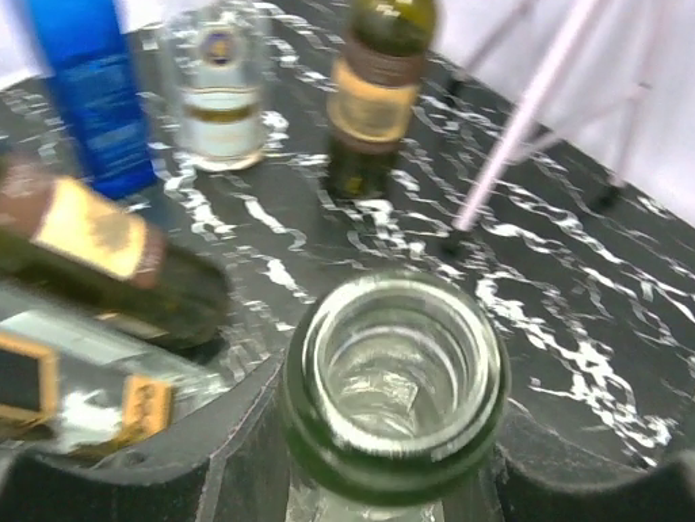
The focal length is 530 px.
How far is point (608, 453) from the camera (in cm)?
45.4
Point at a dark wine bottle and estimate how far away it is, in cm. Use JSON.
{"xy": [31, 227], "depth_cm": 29.1}
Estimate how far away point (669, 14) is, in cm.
51.0
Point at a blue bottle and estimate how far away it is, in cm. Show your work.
Position in the image: (67, 12)
Edge pixels: (50, 88), (128, 55)
Size in the image = √((128 − 50)² + (88 − 55)²) = 85 px
Physical size ≈ 6.0 cm
Distance = focal length × physical size ÷ size in the image = 530 × 6.0 ÷ 85 = 37.4 cm
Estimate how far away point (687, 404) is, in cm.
49.2
